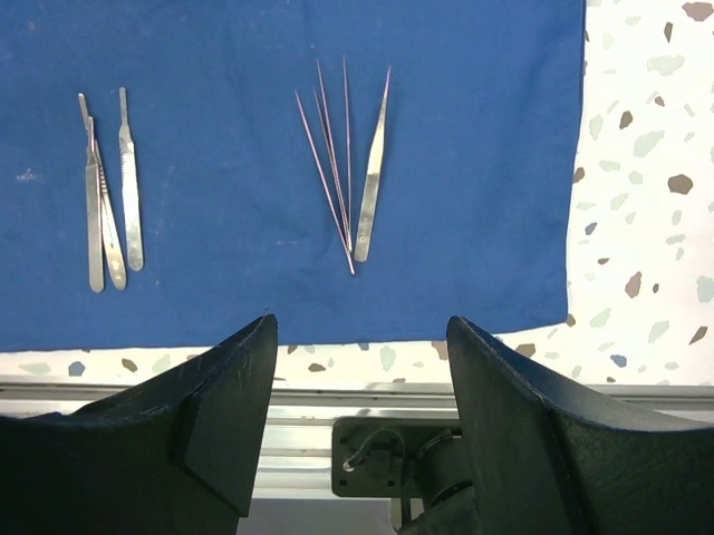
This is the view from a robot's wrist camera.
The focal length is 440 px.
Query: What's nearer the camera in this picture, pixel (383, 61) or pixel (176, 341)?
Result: pixel (383, 61)
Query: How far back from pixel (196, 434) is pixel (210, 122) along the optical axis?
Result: approx. 0.217 m
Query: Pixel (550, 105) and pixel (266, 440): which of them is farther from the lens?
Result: pixel (266, 440)
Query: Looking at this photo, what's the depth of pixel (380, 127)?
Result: approx. 0.298 m
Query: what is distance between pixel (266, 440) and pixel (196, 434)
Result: approx. 0.308 m
